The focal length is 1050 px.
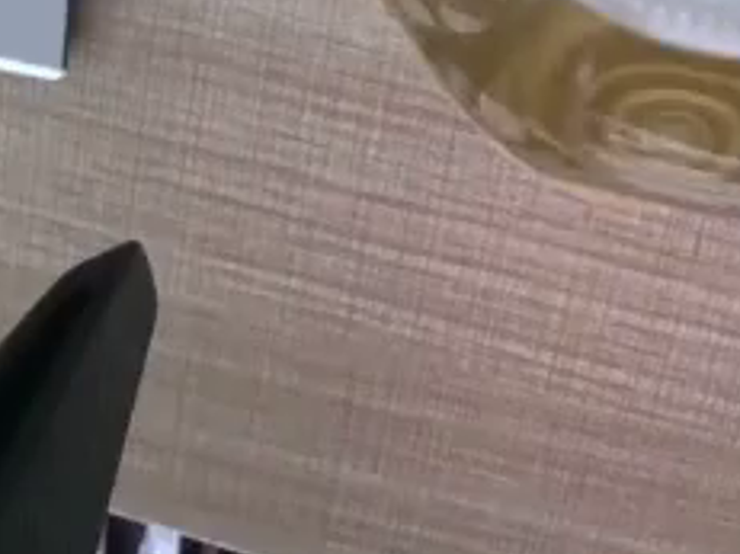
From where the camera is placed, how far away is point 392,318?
22.8cm

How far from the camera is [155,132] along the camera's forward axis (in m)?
0.240

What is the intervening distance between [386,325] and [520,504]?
0.049m

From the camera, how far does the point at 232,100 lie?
0.233m

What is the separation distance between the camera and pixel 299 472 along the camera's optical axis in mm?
240

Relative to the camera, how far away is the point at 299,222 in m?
0.232

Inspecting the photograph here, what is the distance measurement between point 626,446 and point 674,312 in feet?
0.100

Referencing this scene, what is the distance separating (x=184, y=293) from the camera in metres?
0.242

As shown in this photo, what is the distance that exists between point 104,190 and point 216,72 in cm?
3.9

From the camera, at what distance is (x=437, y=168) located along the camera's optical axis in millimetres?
220

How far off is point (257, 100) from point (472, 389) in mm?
77

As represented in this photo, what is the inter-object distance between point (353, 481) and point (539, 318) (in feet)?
0.187

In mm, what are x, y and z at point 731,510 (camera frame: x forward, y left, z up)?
(211, -76, -49)

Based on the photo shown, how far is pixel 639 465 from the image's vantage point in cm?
21.6

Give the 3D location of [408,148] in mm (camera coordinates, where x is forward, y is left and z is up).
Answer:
(222, -9, 27)

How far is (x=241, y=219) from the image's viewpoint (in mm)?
236

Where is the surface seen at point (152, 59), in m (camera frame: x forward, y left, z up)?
(0.237, 0.046, 0.047)
